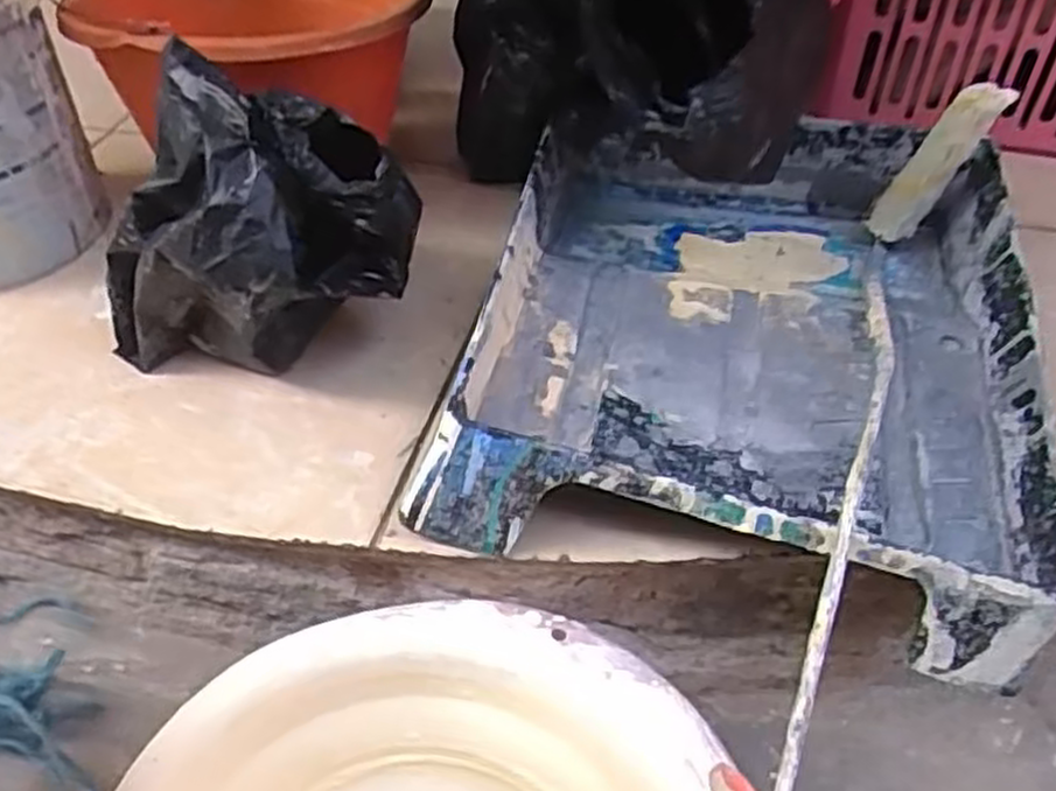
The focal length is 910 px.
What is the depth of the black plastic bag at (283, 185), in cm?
53.4
